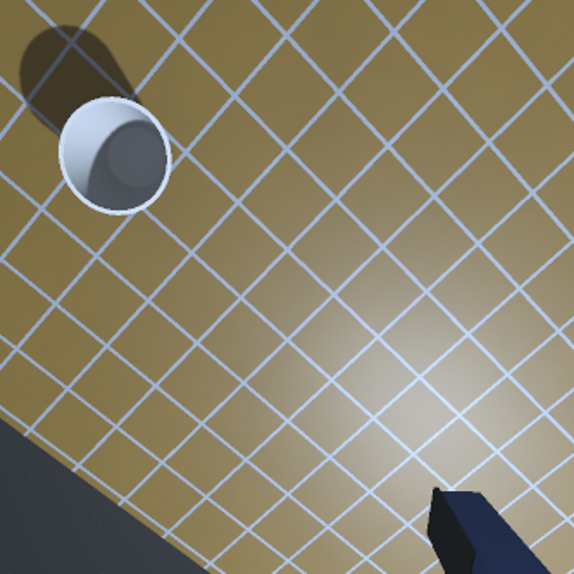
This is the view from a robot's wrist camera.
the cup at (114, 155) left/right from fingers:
Left: 0.092 m.
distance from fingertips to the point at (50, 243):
0.409 m.
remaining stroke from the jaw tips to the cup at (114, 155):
0.378 m.
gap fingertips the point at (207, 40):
0.406 m.
